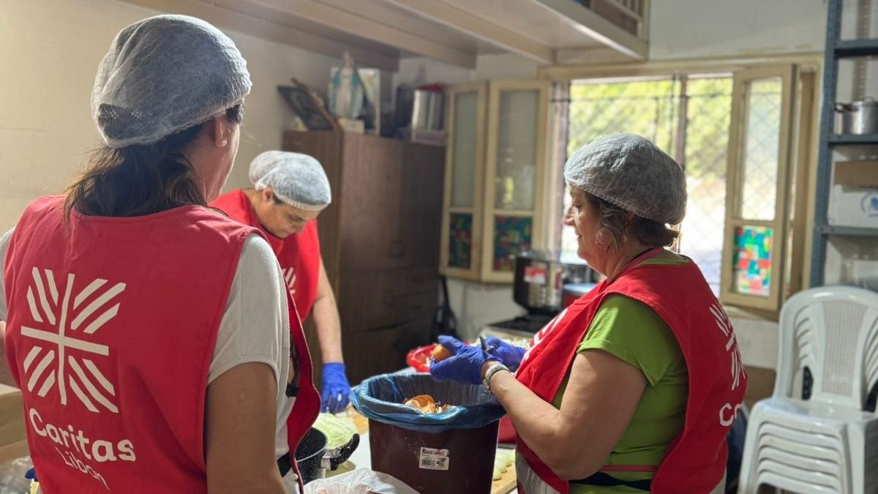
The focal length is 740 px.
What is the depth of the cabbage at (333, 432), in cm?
192.8
